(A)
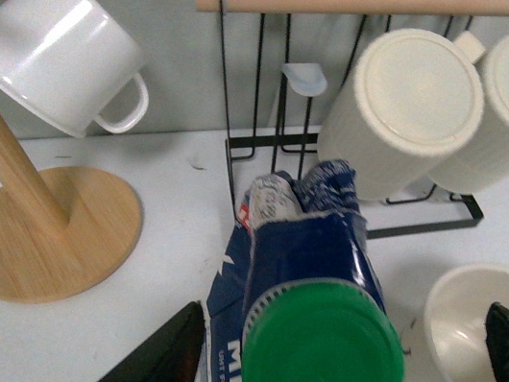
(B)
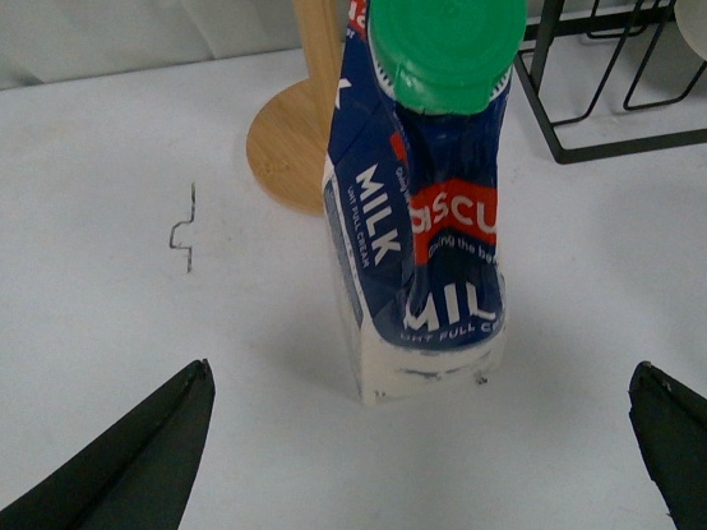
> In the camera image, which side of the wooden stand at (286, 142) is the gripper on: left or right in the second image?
Right
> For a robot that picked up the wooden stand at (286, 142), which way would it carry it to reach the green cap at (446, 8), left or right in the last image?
Right
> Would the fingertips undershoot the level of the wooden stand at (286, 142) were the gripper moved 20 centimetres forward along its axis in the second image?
Yes
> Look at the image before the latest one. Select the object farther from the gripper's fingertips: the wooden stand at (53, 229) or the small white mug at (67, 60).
The wooden stand
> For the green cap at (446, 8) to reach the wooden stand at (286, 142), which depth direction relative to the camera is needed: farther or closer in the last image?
Farther
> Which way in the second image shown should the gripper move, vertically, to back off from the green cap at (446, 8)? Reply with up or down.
Down
